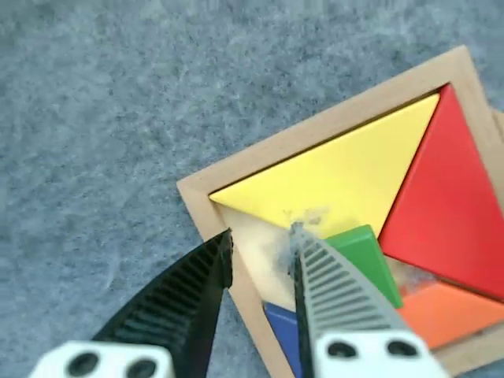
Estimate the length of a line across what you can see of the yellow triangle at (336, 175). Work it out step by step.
True size ~ 3.4 cm
Edge pixels: (323, 144), (359, 224)
Size in pixels = sqrt((359 - 323)**2 + (224 - 144)**2) = 88 px
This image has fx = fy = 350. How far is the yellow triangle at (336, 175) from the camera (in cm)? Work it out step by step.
Depth = focal length * true size / size in pixels = 350 * 3.4 / 88 = 13.5 cm
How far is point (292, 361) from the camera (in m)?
0.15
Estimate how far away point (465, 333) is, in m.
0.14
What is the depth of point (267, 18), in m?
0.14
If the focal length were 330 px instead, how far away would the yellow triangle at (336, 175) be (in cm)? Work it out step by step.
Depth = focal length * true size / size in pixels = 330 * 3.4 / 88 = 12.8 cm
